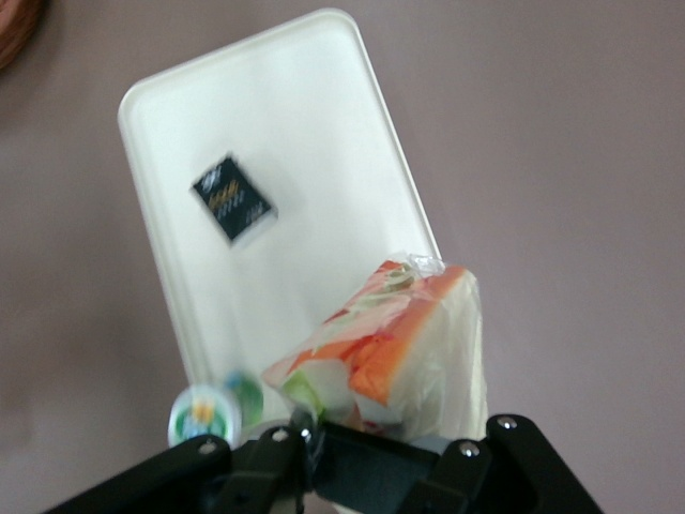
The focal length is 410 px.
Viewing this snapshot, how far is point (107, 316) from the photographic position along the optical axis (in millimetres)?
427

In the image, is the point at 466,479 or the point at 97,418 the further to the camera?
the point at 97,418

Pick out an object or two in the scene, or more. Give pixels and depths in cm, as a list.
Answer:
- wrapped sandwich (391,343): 13.2 cm
- green-lidded cup (208,414): 32.0 cm

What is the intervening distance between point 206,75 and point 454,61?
0.852 ft

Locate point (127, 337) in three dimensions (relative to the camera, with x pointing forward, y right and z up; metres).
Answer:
(0.422, -0.226, -0.083)

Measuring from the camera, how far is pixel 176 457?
0.099m

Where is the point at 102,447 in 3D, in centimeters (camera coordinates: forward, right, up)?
(41.4, -24.9, -19.2)

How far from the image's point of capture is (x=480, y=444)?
0.102 m

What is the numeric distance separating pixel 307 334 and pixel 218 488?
0.320 m

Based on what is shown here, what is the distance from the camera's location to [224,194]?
393 millimetres

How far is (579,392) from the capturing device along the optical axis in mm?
373

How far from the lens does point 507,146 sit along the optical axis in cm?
39.8

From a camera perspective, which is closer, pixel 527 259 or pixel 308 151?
pixel 527 259

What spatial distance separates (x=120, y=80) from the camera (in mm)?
450

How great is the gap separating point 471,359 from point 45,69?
0.555 m

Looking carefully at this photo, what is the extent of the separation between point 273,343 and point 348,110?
0.244 m

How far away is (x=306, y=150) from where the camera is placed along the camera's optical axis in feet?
1.371

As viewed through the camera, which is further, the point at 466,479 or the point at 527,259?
the point at 527,259
